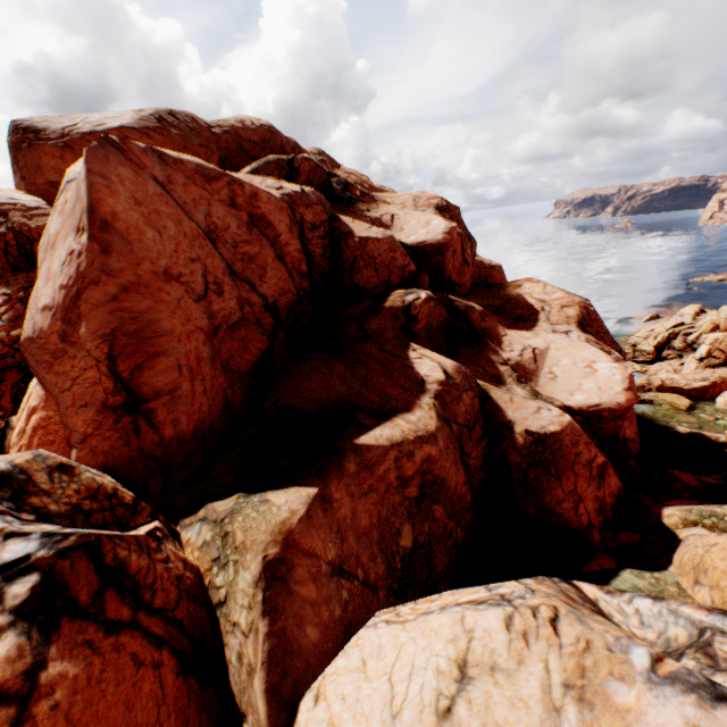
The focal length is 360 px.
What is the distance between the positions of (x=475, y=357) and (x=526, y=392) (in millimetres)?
3504

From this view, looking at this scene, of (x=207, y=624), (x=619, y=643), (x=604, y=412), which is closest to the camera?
(x=619, y=643)

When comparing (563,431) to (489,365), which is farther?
(489,365)

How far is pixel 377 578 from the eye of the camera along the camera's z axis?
9984mm

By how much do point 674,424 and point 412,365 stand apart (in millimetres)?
29973

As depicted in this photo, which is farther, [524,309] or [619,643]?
[524,309]

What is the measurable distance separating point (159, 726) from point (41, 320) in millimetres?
12433

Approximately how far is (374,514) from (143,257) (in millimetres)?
11648

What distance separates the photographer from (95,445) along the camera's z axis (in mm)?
11938

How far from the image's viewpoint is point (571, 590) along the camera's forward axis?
25.8 feet

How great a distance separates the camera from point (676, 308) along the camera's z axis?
6344cm

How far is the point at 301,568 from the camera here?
26.2 feet

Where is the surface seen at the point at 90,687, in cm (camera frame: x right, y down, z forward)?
(-373, 443, 497)

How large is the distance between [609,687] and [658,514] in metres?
19.0

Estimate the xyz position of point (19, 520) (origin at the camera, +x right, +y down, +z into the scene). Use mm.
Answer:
(-6148, 2815, 6504)

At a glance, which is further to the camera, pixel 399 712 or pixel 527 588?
pixel 527 588

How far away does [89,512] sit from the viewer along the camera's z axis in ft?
26.4

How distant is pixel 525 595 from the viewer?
20.8ft

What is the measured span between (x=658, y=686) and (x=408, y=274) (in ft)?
74.7

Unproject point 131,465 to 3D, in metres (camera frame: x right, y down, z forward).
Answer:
(-7.46, 3.27, 11.68)

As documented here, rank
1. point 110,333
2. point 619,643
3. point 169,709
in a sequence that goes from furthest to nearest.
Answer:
point 110,333
point 169,709
point 619,643

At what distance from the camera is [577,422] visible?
65.9 feet

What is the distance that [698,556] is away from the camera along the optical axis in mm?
14875
